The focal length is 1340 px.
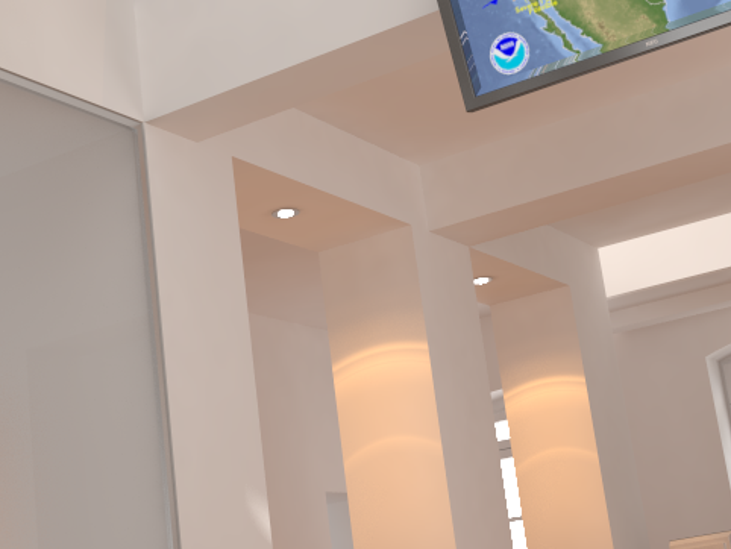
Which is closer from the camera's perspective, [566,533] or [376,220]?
[376,220]

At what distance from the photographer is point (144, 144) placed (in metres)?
5.63

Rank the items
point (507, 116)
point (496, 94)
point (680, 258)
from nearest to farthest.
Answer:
point (496, 94) → point (507, 116) → point (680, 258)

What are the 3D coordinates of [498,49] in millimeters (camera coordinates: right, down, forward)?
(463, -784, 4682)

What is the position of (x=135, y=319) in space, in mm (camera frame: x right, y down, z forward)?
(-906, 177, 5323)

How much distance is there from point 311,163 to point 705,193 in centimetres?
344

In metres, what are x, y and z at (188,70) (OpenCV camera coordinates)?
(-0.73, -0.84, 5.57)

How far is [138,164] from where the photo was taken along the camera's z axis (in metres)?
5.58

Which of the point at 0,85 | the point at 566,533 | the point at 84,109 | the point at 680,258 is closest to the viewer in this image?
the point at 0,85

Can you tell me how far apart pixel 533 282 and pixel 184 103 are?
13.7 ft

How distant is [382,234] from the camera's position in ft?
25.0

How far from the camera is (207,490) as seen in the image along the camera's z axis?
17.7 feet

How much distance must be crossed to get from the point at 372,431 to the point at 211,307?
6.52 ft

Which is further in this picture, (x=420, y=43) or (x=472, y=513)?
(x=472, y=513)

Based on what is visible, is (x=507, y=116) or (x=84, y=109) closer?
(x=84, y=109)

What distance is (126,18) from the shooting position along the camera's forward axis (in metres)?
5.72

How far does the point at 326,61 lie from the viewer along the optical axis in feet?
17.3

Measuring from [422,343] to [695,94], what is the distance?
1963mm

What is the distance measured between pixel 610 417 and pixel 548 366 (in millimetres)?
586

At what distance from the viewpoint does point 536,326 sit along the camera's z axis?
9.48 metres

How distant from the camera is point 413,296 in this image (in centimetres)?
745

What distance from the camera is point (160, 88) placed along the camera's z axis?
222 inches

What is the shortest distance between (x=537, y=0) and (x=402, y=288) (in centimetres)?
309
